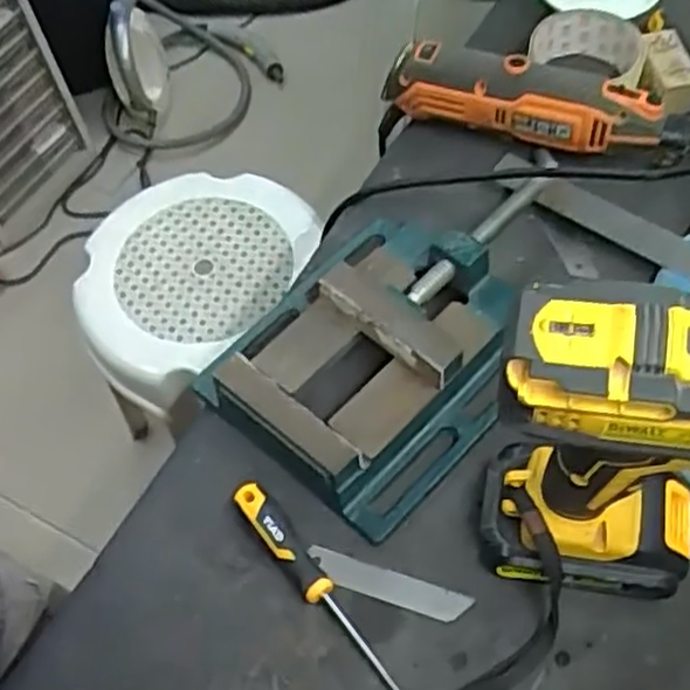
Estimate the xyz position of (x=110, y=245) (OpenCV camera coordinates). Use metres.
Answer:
(-0.282, -0.117, 1.013)

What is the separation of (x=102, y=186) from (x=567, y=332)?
1.53 meters

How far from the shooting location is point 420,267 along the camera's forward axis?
1.793ft

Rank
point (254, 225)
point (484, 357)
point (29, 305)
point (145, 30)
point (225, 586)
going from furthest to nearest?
point (145, 30)
point (29, 305)
point (254, 225)
point (484, 357)
point (225, 586)

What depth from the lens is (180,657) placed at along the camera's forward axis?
1.454ft

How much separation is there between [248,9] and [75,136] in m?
0.47

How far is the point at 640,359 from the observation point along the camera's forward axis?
287 millimetres

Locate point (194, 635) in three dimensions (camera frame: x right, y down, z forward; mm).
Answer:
(-85, 165, 450)

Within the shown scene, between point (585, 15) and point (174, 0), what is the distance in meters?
1.47

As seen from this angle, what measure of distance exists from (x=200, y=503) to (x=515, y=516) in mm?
190

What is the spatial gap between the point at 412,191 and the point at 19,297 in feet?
3.65

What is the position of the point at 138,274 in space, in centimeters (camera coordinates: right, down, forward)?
(-24.7, -8.1, 100.5)

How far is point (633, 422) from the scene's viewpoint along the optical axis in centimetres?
29.6

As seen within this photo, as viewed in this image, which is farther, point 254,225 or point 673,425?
point 254,225

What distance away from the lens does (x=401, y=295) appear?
513mm

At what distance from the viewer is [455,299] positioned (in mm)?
534

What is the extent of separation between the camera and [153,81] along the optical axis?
172.2 centimetres

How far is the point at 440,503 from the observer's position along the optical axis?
48.0 cm

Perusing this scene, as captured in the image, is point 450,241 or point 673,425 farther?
point 450,241

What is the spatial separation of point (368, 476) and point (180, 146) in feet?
4.34

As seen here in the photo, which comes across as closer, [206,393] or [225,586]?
[225,586]

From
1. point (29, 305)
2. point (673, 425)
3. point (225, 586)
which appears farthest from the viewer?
point (29, 305)

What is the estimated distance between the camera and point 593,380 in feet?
0.96
